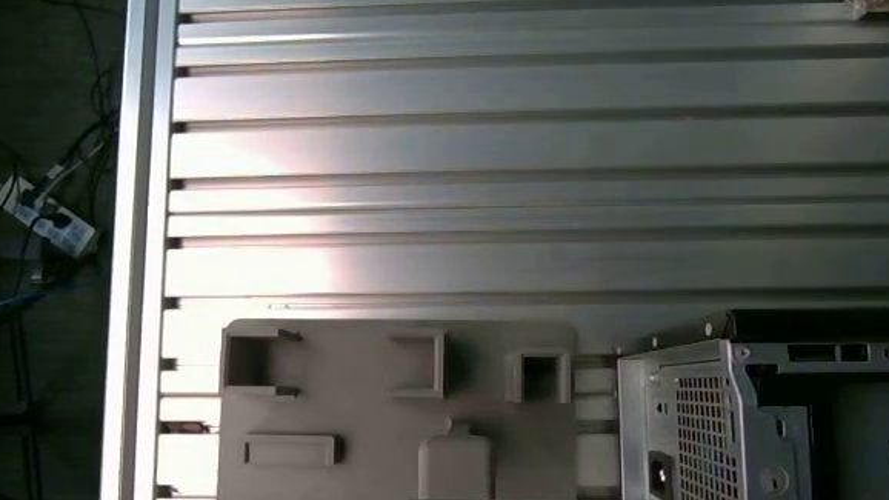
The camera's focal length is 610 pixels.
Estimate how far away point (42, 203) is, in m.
1.263
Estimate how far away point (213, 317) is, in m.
0.392
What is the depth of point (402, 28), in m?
0.409
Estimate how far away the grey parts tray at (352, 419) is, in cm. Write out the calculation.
Physical span ≈ 21.6 cm
Edge pixels: (220, 456), (574, 456)
Span in the image = 574 - 220 = 354 px
Depth = focal length · physical span / span in the image = 610 · 21.6 / 354 = 37.2 cm
